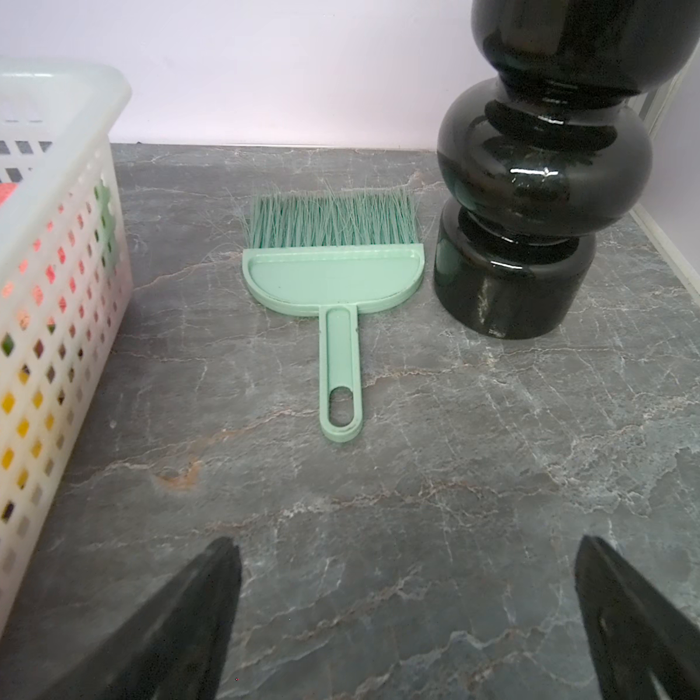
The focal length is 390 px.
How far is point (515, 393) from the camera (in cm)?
21.3
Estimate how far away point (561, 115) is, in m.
0.16
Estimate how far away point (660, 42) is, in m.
0.14
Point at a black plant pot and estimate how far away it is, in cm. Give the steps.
Pixel: (543, 144)
Edge pixels: (450, 109), (644, 184)
Size in pixels = √((644 - 450)² + (184 - 109)²) = 208 px
Actual size ≈ 9.5 cm
Depth = focal length · actual size / size in pixels = 390 · 9.5 / 208 = 17.8 cm
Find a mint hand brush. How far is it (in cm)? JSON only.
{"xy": [333, 256], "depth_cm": 26.5}
